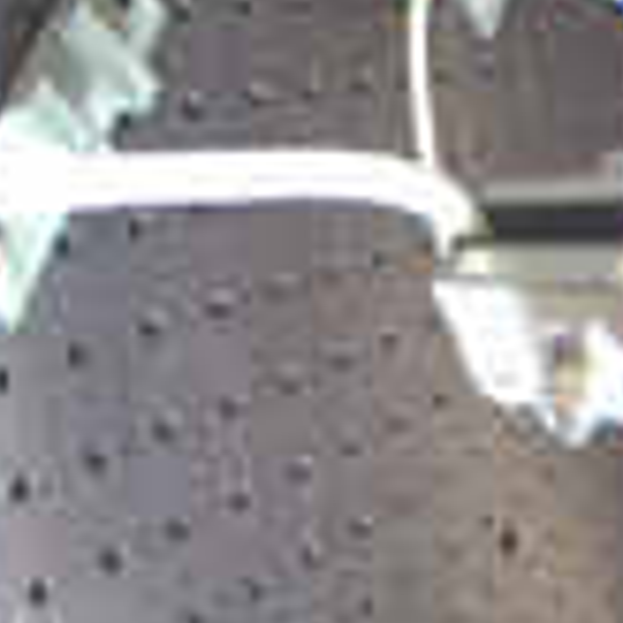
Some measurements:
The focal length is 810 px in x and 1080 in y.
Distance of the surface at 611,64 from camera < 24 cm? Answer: no
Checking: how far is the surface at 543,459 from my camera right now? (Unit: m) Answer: About 0.375 m from the camera.
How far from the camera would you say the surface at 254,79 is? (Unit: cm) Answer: 27.3 cm.
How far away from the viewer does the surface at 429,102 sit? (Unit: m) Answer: Roughly 0.326 m from the viewpoint.
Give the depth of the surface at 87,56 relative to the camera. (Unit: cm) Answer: Looks like 20.9 cm.
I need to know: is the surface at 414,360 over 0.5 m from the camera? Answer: no
